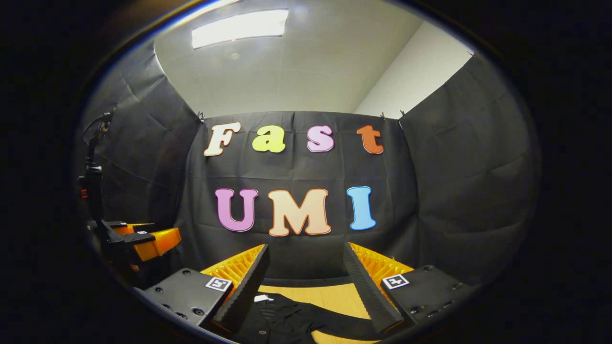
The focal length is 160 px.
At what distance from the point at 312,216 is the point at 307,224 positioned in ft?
0.20

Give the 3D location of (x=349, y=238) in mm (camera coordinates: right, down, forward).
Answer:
(264, 332, 828)

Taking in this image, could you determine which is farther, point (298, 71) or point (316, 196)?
point (298, 71)

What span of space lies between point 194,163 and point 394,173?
1411 millimetres

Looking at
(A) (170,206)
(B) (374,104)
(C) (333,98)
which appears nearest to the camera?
(A) (170,206)

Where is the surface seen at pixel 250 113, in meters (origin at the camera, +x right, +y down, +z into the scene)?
(-0.433, -0.695, 1.129)

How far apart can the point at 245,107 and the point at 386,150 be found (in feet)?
7.65

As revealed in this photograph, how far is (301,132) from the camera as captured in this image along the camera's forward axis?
3.493 ft

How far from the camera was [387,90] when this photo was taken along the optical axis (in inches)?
60.04

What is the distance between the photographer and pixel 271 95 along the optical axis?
6.725 feet

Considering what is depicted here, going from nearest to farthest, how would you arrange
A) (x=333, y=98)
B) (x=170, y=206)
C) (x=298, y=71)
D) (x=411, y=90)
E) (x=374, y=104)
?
1. (x=170, y=206)
2. (x=411, y=90)
3. (x=298, y=71)
4. (x=374, y=104)
5. (x=333, y=98)

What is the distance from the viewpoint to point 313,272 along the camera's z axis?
784 mm

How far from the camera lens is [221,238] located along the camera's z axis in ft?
2.70

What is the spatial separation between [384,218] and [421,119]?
92.3 centimetres

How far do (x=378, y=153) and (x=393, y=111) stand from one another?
105.0 centimetres

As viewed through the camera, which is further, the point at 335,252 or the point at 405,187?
the point at 405,187

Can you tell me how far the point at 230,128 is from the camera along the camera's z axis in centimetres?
105.0

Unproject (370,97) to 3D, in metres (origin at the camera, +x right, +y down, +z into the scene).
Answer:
(1.068, -1.621, 1.961)

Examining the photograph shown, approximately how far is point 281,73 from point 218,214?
211.4cm

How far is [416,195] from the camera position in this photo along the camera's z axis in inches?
35.84

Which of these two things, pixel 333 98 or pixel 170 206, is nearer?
pixel 170 206

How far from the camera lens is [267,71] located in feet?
5.04

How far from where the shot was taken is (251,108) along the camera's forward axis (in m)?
2.29
